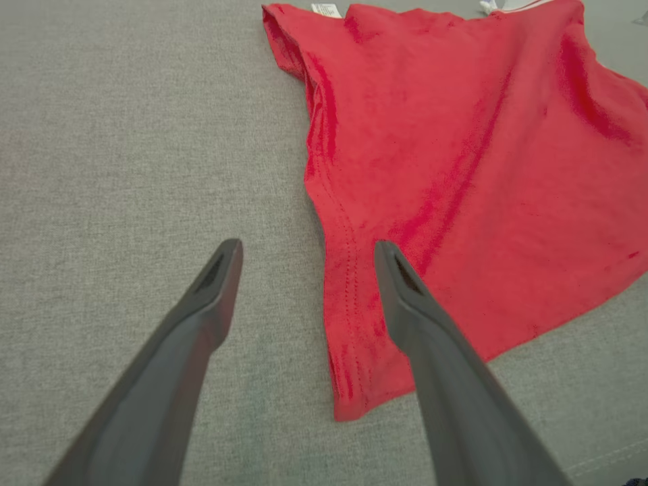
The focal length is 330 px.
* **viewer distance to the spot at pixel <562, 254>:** 8.6 in
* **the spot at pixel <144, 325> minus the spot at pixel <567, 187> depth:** -3.4 in
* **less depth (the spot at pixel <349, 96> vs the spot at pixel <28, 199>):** The spot at pixel <28, 199>
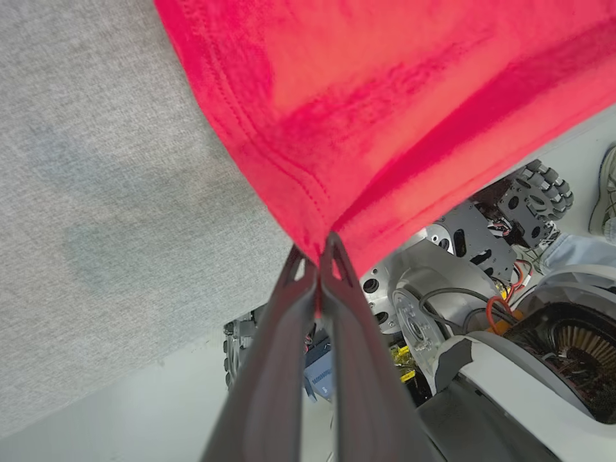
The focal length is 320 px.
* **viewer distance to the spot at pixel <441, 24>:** 6.4 in
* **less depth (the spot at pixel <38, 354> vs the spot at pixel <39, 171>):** The spot at pixel <39, 171>
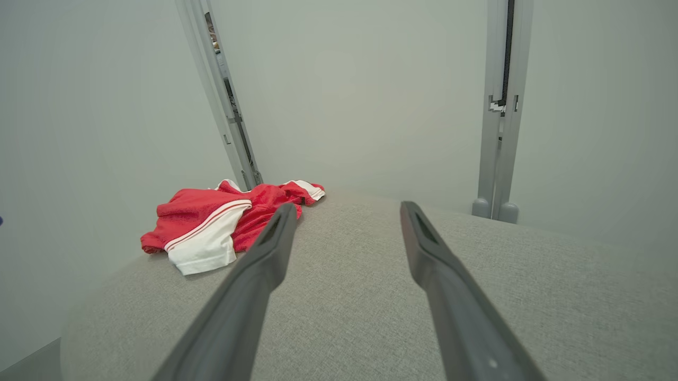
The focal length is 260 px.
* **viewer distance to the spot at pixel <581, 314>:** 8.9 in
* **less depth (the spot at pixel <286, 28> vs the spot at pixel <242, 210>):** The spot at pixel <242, 210>
